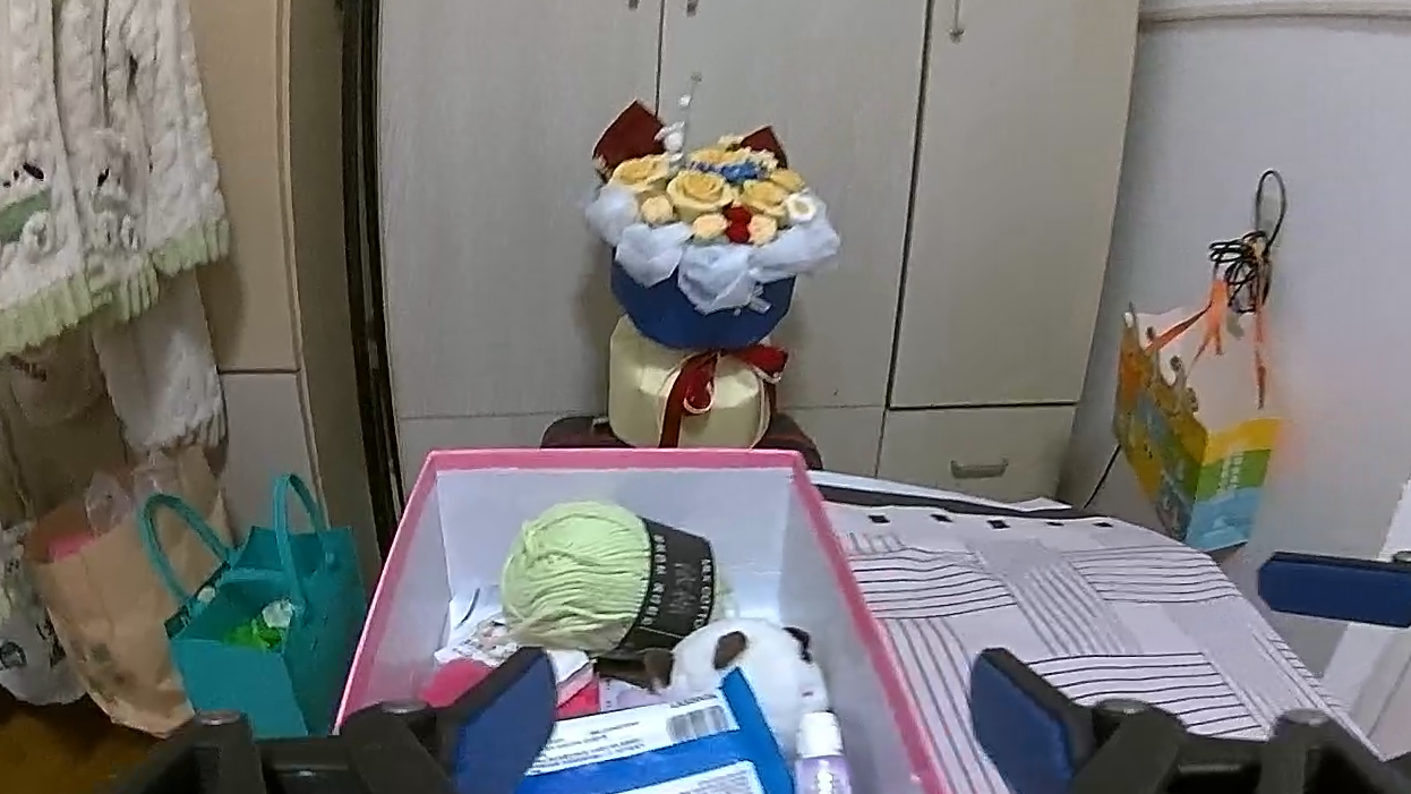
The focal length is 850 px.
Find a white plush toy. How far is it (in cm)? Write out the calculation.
Location: (779, 667)
Edge pixels: (690, 635), (824, 710)
Size in the image = √((824 − 690)² + (710 − 635)²) = 154 px
Real size ≈ 7.3 cm
Distance from the camera = focal length × real size ÷ size in the image = 850 × 7.3 ÷ 154 = 40.3 cm
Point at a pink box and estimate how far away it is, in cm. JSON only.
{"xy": [754, 504], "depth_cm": 48.4}
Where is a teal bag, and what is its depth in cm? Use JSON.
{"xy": [289, 688], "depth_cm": 87.7}
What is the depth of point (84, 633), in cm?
84.2
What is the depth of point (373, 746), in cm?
8.8
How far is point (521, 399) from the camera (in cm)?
113.9
